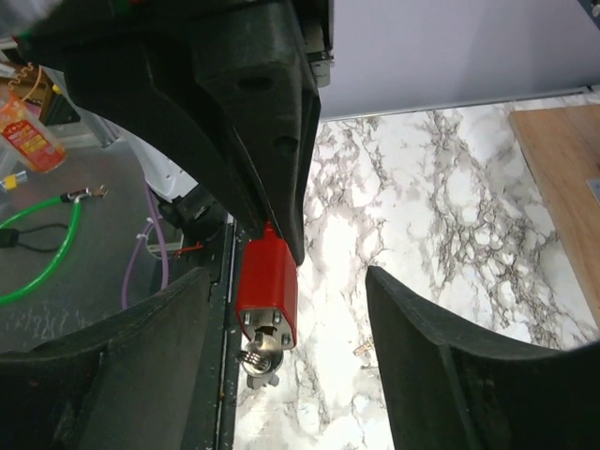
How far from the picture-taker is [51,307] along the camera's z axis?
584 millimetres

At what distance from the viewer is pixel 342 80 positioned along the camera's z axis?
28.13 inches

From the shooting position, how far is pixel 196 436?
45.6 centimetres

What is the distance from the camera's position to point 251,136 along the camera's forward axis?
109 millimetres

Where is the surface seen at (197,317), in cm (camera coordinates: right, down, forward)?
(-3.4, 2.9, 11.8)

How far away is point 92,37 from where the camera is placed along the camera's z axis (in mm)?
78

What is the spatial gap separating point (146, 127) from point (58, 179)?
793 millimetres

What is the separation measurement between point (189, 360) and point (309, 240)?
1.581ft

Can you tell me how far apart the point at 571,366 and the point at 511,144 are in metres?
0.710

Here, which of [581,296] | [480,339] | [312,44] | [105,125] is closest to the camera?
[480,339]

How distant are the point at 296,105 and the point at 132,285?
57.2 cm

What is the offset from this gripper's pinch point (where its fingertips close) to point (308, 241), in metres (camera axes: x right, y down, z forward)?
(0.016, 0.003, 0.439)

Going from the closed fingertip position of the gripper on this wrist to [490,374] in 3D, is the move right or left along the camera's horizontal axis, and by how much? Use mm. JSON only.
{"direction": "right", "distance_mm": 29}

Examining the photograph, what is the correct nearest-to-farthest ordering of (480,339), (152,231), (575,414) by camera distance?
(575,414) → (480,339) → (152,231)

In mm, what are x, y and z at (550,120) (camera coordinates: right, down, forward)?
(438, -188, 642)

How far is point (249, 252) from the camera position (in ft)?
0.456

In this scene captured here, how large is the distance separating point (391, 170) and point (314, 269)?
0.230 metres

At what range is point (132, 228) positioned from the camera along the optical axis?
0.648 m

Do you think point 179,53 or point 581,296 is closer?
point 179,53

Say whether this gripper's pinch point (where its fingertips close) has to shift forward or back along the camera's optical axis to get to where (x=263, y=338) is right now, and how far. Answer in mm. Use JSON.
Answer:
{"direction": "back", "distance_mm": 18}

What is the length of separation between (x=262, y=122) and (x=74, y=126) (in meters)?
0.919

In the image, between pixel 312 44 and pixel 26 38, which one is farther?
pixel 312 44

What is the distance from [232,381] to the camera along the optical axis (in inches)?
19.23

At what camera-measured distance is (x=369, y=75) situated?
27.80 inches

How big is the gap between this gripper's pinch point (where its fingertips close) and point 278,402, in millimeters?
375

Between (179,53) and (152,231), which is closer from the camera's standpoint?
(179,53)

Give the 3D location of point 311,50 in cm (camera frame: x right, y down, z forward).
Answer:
(0.3, -5.8, 12.1)
